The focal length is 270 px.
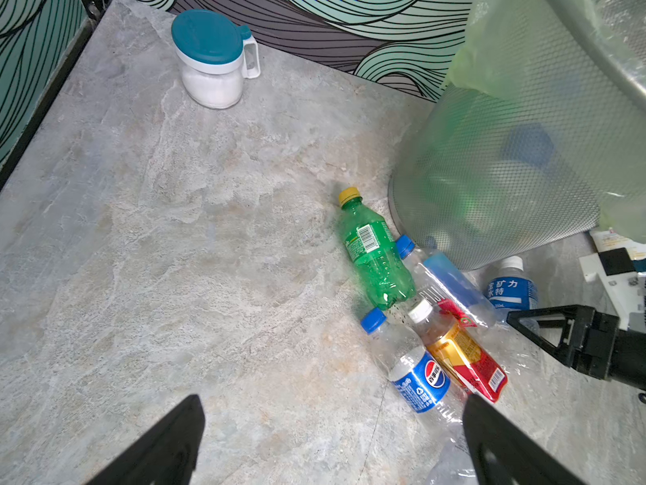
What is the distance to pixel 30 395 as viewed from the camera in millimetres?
255

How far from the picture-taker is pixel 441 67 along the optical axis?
540mm

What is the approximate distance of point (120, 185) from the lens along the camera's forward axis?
13.56 inches

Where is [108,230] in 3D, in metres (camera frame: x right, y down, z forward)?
(-0.245, -0.013, 0.323)

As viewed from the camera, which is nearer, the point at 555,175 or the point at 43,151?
the point at 555,175

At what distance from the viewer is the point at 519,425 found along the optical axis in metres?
0.357

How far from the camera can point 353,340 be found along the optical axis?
13.56 inches

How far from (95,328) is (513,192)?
1.442 ft

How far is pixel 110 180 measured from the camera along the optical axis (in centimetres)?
34.4

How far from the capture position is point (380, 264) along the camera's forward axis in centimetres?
33.4

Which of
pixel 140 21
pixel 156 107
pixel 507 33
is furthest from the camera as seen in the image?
pixel 140 21

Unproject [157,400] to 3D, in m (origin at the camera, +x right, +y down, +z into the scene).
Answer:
(-0.165, 0.148, 0.275)

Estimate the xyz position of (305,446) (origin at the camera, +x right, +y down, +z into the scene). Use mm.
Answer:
(-19, 206, 290)

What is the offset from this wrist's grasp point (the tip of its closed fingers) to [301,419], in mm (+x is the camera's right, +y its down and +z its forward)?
(-27, 131, 206)

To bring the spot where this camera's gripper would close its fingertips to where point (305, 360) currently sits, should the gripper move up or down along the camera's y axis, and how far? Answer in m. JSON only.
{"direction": "down", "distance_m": 0.078}

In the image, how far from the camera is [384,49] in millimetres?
516

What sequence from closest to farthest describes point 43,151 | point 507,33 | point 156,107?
point 507,33 → point 43,151 → point 156,107

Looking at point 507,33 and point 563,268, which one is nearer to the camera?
point 507,33

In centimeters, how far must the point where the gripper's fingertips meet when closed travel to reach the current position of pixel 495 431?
5.0

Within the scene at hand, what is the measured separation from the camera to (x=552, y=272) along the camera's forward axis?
477 millimetres

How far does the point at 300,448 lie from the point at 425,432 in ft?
0.508

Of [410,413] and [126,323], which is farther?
[410,413]

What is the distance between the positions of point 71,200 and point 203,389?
0.829 ft

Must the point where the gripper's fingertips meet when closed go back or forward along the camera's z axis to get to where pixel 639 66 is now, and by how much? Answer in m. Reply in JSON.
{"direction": "forward", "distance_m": 0.063}

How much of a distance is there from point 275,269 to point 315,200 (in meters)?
0.117

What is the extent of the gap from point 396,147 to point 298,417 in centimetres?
42.2

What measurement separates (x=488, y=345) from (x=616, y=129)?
306 mm
